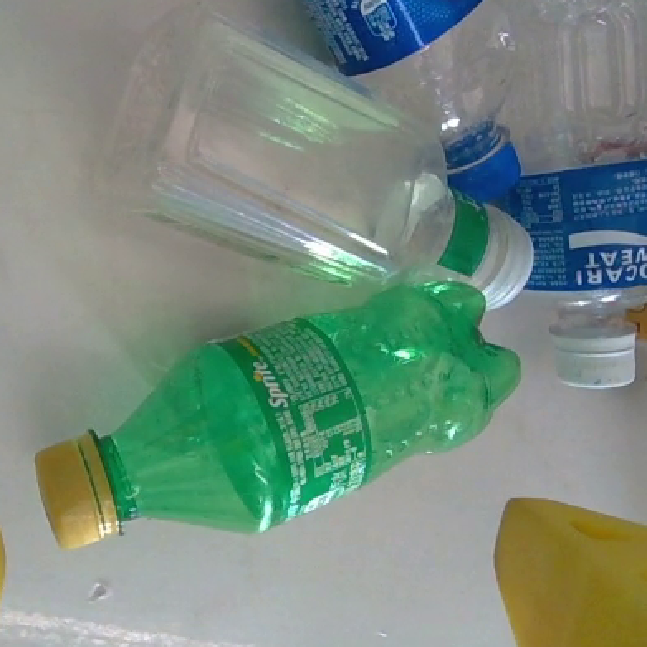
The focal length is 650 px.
Find the distance between the Sprite bottle and the camera.
A. 135 centimetres
B. 69 centimetres
C. 18 centimetres
D. 35 centimetres
C
the Sprite bottle how wide
A. 6 centimetres
B. 9 centimetres
A
How long is the Sprite bottle?
A. 15 centimetres
B. 10 centimetres
A
